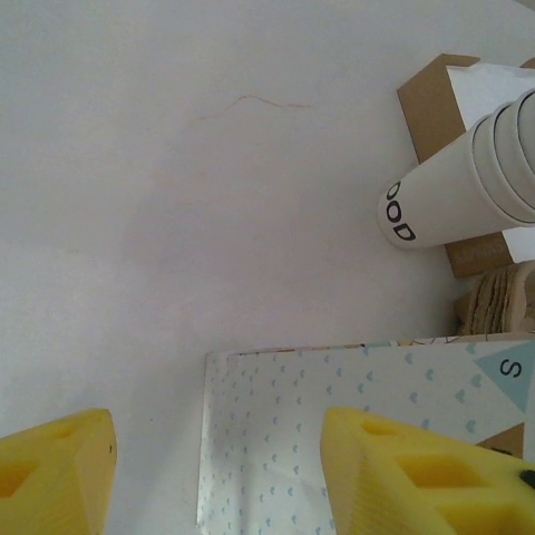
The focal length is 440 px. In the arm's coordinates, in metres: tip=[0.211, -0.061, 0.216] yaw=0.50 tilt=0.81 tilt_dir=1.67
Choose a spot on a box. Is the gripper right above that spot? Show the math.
Box: pixel (434, 95)
Going straight down, the gripper lands at: (96, 406)
Error right in the picture ≈ 0.290 m
Error up in the picture ≈ 0.276 m
Picture right, in the arm's axes = (cos(yaw), sin(yaw)) = (cos(0.50), sin(0.50)) = (0.878, 0.479)
Picture up, in the arm's axes = (-sin(yaw), cos(yaw)) = (-0.479, 0.878)
Move = error right × picture right + error up × picture up = 0.290 × (0.878, 0.479) + 0.276 × (-0.479, 0.878) = (0.122, 0.381) m
Goal = tip + move = (0.211, -0.061) + (0.122, 0.381) = (0.333, 0.320) m
Length of the move = √(0.122² + 0.381²) = 0.400 m
Lined up (within 0.02 m)? 0.400 ≥ 0.02, so no
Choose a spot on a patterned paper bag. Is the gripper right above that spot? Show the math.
Patterned paper bag: pixel (278, 429)
Going straight down, the gripper lands at: (96, 406)
Error right in the picture ≈ 0.066 m
Error up in the picture ≈ -0.009 m
Picture right, in the arm's axes = (cos(yaw), sin(yaw)) = (cos(0.50), sin(0.50)) = (0.878, 0.479)
Picture up, in the arm's axes = (-sin(yaw), cos(yaw)) = (-0.479, 0.878)
Move = error right × picture right + error up × picture up = 0.066 × (0.878, 0.479) + (-0.009) × (-0.479, 0.878) = (0.062, 0.024) m
Goal = tip + move = (0.211, -0.061) + (0.062, 0.024) = (0.273, -0.037) m
Length of the move = √(0.062² + 0.024²) = 0.066 m
Lined up (within 0.02 m)? 0.066 ≥ 0.02, so no
